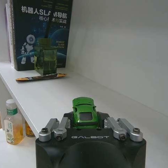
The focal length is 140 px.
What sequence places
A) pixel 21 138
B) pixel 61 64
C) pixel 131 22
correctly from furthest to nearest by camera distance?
pixel 21 138 > pixel 61 64 > pixel 131 22

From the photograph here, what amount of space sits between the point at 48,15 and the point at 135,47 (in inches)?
11.96

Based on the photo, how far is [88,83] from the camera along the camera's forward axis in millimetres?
419

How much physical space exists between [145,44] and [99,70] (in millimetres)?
151

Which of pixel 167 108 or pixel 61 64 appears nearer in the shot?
pixel 167 108

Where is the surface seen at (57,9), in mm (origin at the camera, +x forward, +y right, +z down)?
(451, -88, -248)

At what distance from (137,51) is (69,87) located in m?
0.190

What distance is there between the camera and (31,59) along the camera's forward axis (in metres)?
0.470

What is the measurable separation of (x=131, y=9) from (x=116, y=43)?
0.081 m

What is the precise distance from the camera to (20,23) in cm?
41.4

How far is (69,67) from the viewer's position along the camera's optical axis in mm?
540

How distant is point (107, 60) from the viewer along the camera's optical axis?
1.262 feet

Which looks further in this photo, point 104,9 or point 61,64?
point 61,64

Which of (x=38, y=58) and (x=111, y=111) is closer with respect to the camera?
(x=111, y=111)

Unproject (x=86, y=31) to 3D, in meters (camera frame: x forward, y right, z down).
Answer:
(0.433, 0.009, -0.165)

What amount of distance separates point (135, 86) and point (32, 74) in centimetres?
31.4

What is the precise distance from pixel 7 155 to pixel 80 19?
23.17 inches

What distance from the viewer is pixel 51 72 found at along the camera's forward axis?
1.438 feet

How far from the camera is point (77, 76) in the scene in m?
0.470

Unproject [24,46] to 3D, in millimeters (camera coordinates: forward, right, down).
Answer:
(444, -194, -123)

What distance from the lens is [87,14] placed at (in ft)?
1.373

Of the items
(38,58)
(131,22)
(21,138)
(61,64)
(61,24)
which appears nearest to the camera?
(131,22)

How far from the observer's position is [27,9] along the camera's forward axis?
410mm
